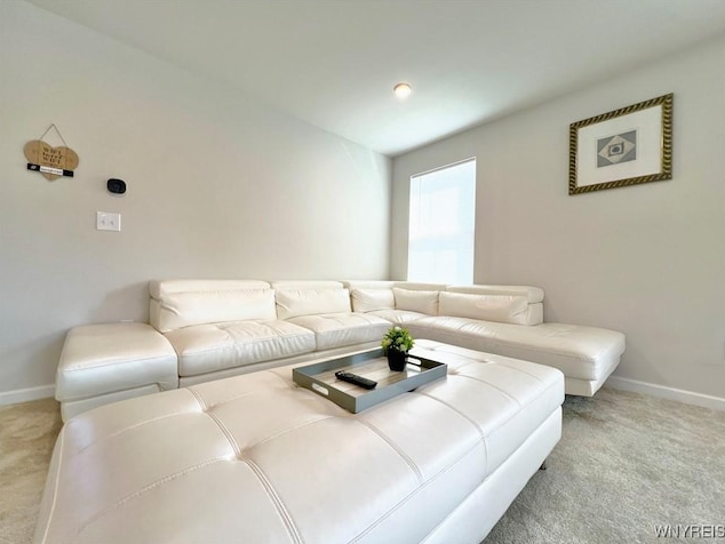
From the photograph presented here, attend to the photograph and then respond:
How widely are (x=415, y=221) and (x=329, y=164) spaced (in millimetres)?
1343

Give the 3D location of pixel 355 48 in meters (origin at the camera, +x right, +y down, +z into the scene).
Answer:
(-0.05, -1.61, 2.09)

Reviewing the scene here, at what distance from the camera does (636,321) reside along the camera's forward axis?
2.22 metres

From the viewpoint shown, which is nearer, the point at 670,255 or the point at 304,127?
the point at 670,255

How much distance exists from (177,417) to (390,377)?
75cm

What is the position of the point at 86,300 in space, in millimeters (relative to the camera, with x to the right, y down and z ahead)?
(-1941, 196, 2035)

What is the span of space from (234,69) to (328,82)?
0.76m

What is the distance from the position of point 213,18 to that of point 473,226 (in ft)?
9.30

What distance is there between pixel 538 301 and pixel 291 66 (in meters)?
2.87

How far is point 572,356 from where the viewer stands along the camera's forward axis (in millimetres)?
1675

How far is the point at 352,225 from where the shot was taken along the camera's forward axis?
3674 millimetres

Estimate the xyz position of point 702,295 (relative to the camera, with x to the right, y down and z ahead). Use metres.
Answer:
(2.33, 0.16, 1.98)

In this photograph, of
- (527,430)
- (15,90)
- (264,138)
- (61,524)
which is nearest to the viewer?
(61,524)

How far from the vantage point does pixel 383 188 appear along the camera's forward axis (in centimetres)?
403

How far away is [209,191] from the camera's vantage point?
255 cm

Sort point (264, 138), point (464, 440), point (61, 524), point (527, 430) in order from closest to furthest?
1. point (61, 524)
2. point (464, 440)
3. point (527, 430)
4. point (264, 138)

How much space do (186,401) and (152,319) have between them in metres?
1.57

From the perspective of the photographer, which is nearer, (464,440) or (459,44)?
(464,440)

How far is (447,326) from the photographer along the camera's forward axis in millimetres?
2340

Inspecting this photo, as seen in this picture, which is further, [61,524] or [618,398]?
[618,398]

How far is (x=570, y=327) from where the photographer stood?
7.47 ft

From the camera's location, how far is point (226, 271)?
8.78 feet

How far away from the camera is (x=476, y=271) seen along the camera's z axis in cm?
319
